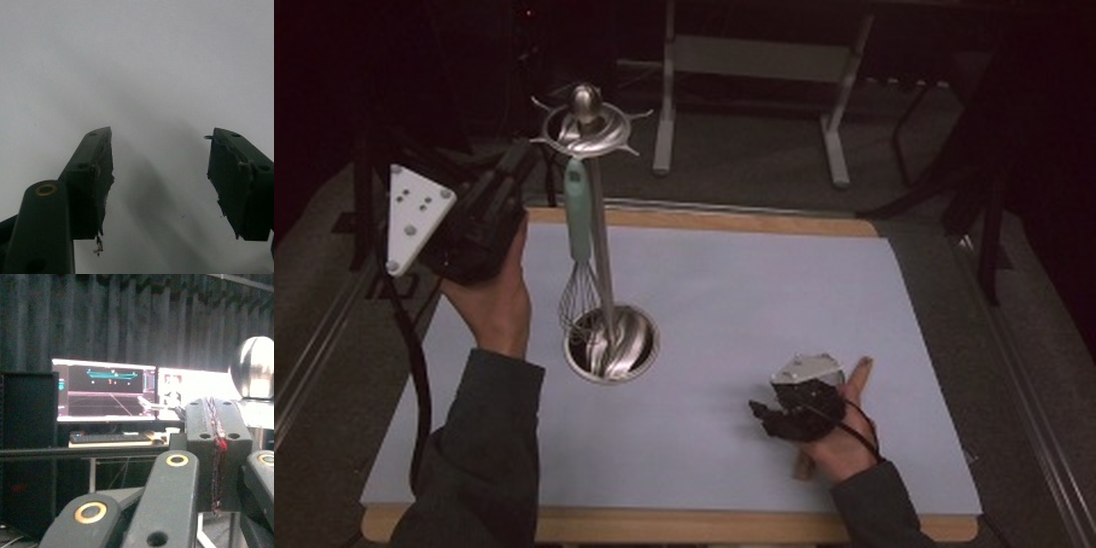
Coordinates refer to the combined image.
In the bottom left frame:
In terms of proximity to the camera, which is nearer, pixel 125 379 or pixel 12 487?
pixel 125 379

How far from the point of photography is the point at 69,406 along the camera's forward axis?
1519mm

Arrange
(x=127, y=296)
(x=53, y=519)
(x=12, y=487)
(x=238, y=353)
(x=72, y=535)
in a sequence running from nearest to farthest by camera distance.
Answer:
(x=72, y=535) → (x=238, y=353) → (x=53, y=519) → (x=12, y=487) → (x=127, y=296)

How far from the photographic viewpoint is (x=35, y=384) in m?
1.569

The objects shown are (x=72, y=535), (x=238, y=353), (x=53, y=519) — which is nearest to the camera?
(x=72, y=535)

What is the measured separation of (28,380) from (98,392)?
1.311 feet

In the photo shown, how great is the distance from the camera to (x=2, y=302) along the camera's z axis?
1.817 meters

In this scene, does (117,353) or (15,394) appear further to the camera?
(117,353)

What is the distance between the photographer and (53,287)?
1884 millimetres

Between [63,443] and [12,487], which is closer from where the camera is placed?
[63,443]

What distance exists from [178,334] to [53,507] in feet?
4.899

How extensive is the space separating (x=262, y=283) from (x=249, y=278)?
5.80 inches

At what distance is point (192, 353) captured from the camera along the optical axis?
2125mm

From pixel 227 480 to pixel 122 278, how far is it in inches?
84.64

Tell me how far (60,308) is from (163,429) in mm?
1091

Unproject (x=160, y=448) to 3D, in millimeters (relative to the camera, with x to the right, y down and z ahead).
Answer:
(99, 157, 1096)

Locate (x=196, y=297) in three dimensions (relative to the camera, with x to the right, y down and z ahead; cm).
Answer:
(48.6, -93.2, 208.6)

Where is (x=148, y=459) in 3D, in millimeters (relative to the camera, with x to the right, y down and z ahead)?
(94, 346, 1888)

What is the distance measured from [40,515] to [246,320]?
2.169 metres

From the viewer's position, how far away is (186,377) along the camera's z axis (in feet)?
5.425

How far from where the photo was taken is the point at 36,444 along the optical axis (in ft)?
5.183

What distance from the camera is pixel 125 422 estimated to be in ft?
5.304

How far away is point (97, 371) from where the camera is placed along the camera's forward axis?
5.047 feet
